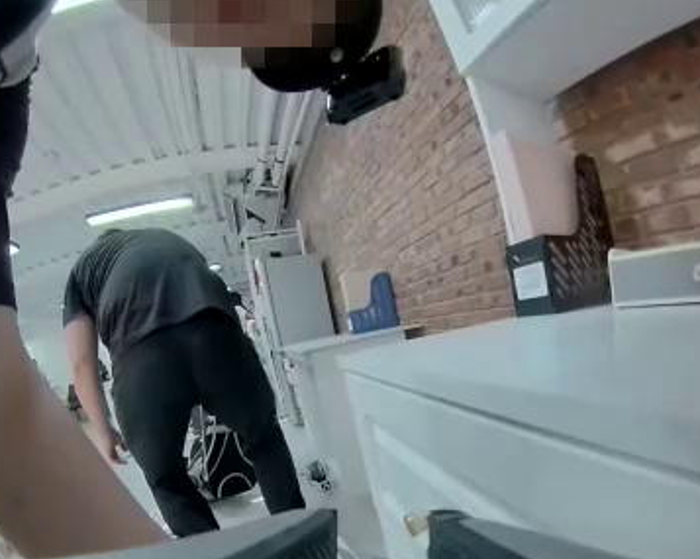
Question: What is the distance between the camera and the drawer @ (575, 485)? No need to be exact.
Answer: 7 cm

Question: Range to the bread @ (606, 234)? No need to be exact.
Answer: bread not visible

